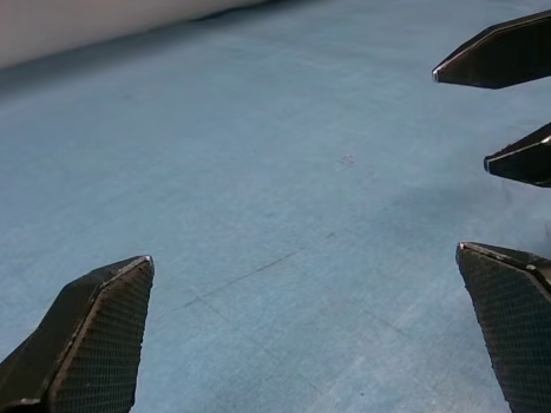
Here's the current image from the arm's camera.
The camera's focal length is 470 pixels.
Q1. the depth at the point at (459, 77)? Tell me briefly.
A1. Estimated at 20.3 centimetres.

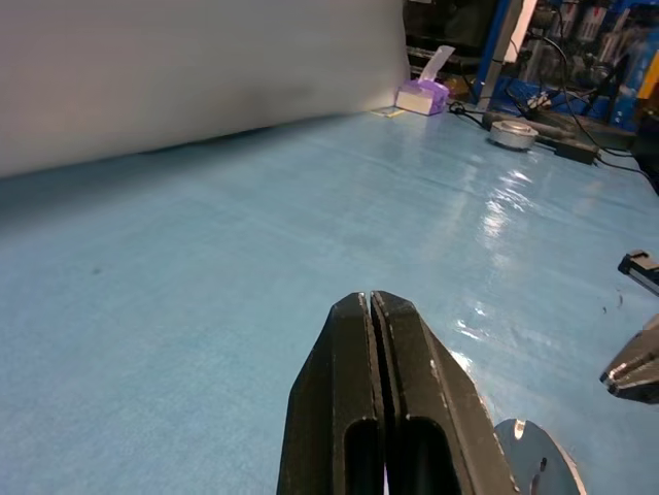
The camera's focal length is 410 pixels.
Q2. the depth at the point at (351, 217)? Tell me briefly.
A2. Estimated at 44.4 centimetres.

